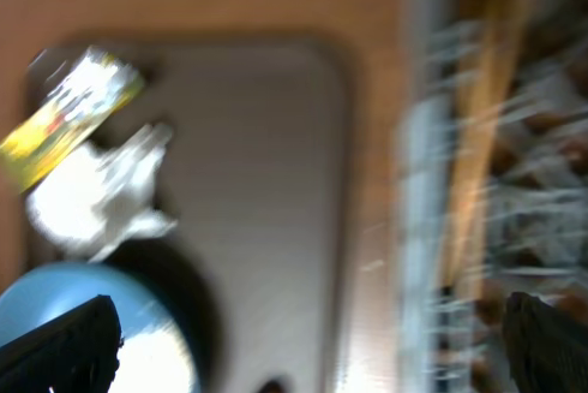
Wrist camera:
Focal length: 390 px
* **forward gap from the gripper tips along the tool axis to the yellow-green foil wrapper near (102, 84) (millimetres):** 263
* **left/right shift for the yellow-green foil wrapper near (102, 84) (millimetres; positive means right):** -172
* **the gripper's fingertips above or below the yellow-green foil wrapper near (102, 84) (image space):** below
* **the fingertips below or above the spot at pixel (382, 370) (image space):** above
